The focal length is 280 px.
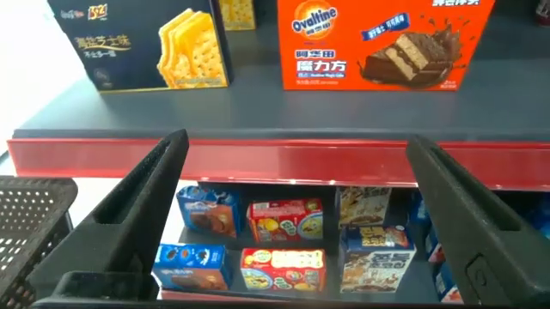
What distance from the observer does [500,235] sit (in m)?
0.076

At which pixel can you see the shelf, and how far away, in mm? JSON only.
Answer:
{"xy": [292, 163], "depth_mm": 239}

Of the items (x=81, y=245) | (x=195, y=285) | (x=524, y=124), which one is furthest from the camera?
(x=195, y=285)

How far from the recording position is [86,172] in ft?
0.900

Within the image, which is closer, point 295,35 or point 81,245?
point 81,245

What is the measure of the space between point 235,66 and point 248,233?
0.386m

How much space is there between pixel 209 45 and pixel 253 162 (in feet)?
0.399

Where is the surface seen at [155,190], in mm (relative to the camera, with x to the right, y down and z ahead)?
(-40, 11, 94)

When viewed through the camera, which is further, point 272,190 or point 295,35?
point 272,190

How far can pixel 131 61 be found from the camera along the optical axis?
28.5 centimetres

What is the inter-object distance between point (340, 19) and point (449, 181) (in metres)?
0.162

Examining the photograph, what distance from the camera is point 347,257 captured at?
43.5 cm

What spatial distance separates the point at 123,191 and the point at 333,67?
204mm

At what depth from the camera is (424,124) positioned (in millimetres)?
228

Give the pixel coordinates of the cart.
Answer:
[31,224]

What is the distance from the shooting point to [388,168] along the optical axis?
0.751ft

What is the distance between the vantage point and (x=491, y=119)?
22.9 cm

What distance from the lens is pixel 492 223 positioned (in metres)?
0.080

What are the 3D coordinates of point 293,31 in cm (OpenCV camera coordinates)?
(1.4, -9.8, 22.2)
